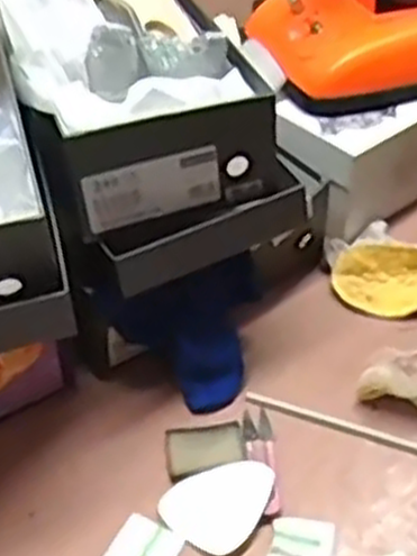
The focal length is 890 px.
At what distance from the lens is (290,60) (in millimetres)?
870

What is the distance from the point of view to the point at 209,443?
2.320 feet

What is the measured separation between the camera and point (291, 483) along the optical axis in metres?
0.679

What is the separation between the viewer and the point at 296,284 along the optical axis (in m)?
0.823

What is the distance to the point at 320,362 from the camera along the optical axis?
77.4 cm

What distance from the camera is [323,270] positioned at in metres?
0.846

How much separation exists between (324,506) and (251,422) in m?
0.092

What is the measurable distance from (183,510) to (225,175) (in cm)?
24.8

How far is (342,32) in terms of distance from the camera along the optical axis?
868mm

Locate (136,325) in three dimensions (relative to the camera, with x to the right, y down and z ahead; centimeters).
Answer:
(-5.6, 3.7, 71.5)

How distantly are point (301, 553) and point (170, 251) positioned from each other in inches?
9.43

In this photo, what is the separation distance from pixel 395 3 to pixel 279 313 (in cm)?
33.2

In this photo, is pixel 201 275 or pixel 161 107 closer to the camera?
pixel 161 107

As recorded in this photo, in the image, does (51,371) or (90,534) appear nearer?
(90,534)

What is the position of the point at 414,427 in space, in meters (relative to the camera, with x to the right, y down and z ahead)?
(0.165, 0.120, 0.711)

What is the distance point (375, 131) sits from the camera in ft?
2.763

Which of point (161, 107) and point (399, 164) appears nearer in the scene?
point (161, 107)

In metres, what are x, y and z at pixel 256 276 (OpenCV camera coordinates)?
(0.042, -0.001, 0.771)

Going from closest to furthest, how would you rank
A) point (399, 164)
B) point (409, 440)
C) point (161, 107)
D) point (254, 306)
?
point (161, 107)
point (409, 440)
point (254, 306)
point (399, 164)

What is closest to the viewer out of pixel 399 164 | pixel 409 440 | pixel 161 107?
pixel 161 107

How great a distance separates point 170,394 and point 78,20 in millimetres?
310

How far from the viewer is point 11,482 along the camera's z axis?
0.701m

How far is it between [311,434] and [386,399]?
0.068 metres
